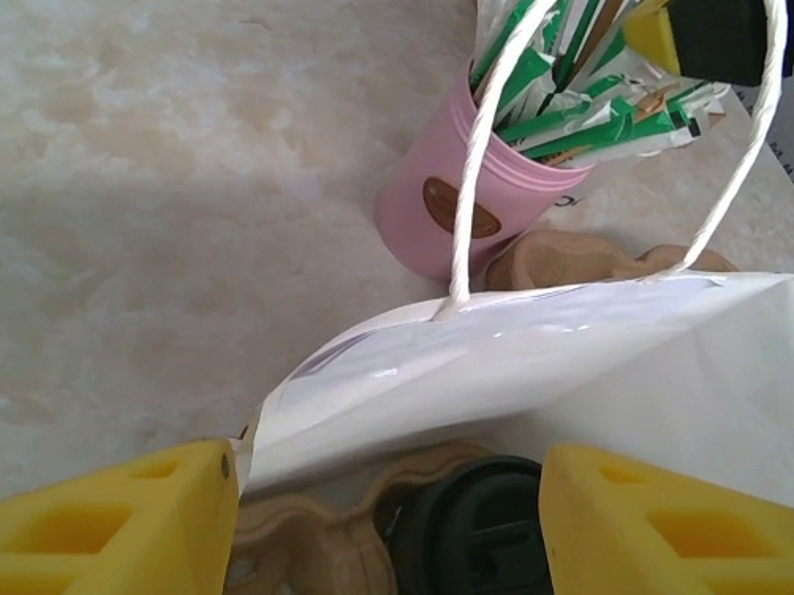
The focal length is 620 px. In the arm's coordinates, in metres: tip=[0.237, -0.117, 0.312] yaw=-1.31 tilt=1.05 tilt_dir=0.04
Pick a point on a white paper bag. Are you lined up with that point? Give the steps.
White paper bag: at (745, 382)
Where the gripper would land if lowered straight down: (182, 582)
Gap right in the picture ≈ 0.171 m
Gap up in the picture ≈ 0.061 m
Picture right, in the arm's axes = (cos(yaw), sin(yaw)) = (cos(-1.31), sin(-1.31)) = (0.258, -0.966)
Picture up, in the arm's axes = (-sin(yaw), cos(yaw)) = (0.966, 0.258)
Move = gap right × picture right + gap up × picture up = 0.171 × (0.258, -0.966) + 0.061 × (0.966, 0.258) = (0.103, -0.149) m
New position = tip + move = (0.237, -0.117) + (0.103, -0.149) = (0.340, -0.266) m
Distance to move = √(0.103² + (-0.149)²) = 0.181 m
Lined up (within 0.02 m)? 0.181 ≥ 0.02, so no
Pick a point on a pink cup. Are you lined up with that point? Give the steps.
Pink cup: at (516, 190)
Where the gripper would land if lowered straight down: (182, 582)
Gap right in the picture ≈ 0.144 m
Gap up in the picture ≈ 0.206 m
Picture right, in the arm's axes = (cos(yaw), sin(yaw)) = (cos(-1.31), sin(-1.31)) = (0.258, -0.966)
Picture up, in the arm's axes = (-sin(yaw), cos(yaw)) = (0.966, 0.258)
Move = gap right × picture right + gap up × picture up = 0.144 × (0.258, -0.966) + 0.206 × (0.966, 0.258) = (0.236, -0.086) m
New position = tip + move = (0.237, -0.117) + (0.236, -0.086) = (0.473, -0.203) m
Distance to move = √(0.236² + (-0.086)²) = 0.251 m
Lined up (within 0.02 m)? 0.251 ≥ 0.02, so no
